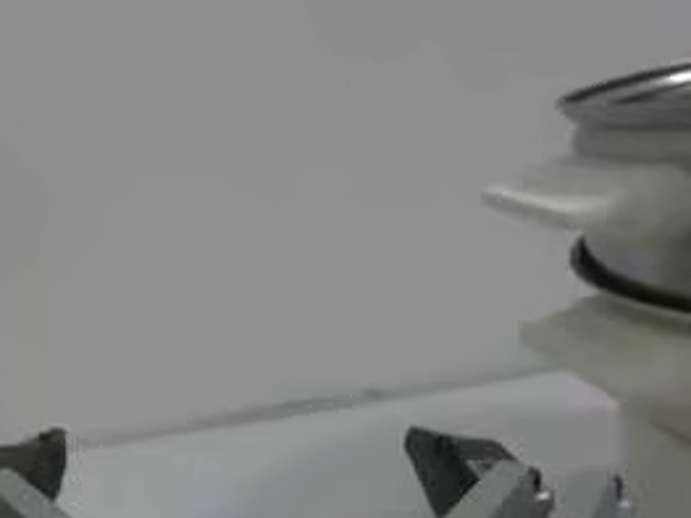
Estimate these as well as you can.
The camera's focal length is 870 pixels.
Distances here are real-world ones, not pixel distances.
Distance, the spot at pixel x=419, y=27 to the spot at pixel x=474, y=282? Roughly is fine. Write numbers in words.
twenty centimetres
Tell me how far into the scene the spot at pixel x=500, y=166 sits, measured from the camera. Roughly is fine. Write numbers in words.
sixty-eight centimetres
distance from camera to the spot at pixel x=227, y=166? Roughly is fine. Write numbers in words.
sixty-seven centimetres
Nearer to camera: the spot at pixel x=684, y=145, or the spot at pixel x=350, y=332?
the spot at pixel x=684, y=145
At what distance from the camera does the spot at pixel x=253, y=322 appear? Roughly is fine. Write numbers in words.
sixty-nine centimetres
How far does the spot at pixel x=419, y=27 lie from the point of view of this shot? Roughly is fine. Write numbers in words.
sixty-six centimetres
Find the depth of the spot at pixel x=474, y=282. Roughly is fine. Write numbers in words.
seventy centimetres
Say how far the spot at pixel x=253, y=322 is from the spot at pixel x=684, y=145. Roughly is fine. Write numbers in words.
forty-four centimetres
